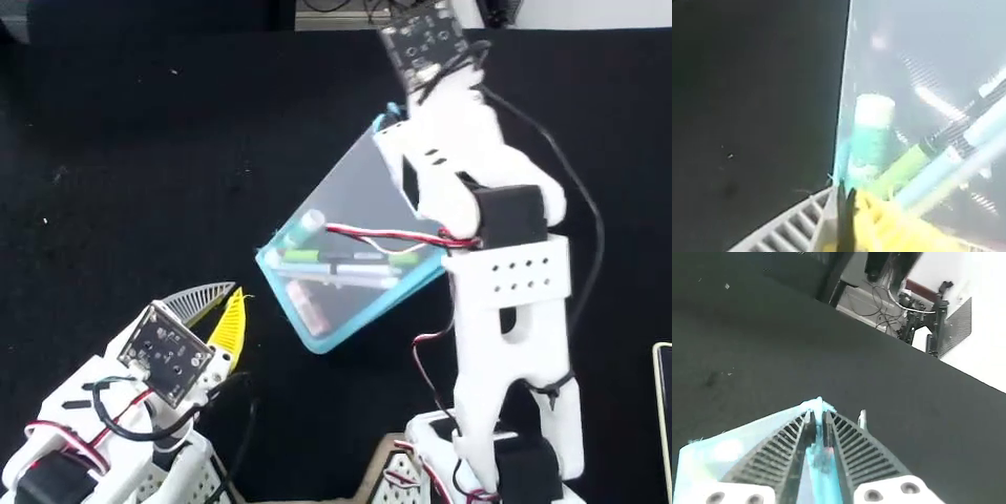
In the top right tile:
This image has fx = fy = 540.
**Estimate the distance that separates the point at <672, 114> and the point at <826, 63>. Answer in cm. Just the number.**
12.9

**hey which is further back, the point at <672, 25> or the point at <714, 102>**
point at <672, 25>

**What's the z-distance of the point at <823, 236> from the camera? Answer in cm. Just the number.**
11.9

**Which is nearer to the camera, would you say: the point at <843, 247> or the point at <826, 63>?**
point at <843, 247>

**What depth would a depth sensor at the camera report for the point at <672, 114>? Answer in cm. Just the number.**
44.8

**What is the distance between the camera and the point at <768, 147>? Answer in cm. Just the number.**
39.6

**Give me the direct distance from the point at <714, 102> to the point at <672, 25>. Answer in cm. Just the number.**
12.3

